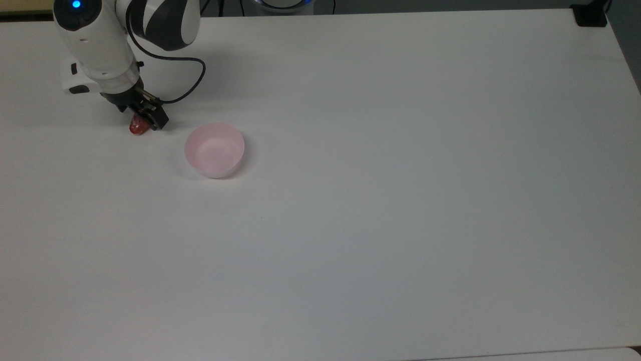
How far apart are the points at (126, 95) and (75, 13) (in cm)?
19.5
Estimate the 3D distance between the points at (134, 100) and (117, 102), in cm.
3.0
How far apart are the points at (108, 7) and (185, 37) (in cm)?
11.6
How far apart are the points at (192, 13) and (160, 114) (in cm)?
24.6
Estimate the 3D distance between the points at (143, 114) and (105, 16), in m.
0.272
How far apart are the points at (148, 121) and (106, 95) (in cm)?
10.8
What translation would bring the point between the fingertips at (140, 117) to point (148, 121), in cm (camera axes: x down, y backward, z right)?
1.5, 5.5, 4.0
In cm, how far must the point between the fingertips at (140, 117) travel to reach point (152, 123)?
7.2
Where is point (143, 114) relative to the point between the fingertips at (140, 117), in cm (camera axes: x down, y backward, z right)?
0.2, 6.6, 3.4
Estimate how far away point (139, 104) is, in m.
0.857
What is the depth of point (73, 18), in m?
0.632
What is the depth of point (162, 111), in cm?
88.4
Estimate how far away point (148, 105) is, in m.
0.865
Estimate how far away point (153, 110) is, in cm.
86.1
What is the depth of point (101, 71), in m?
0.725
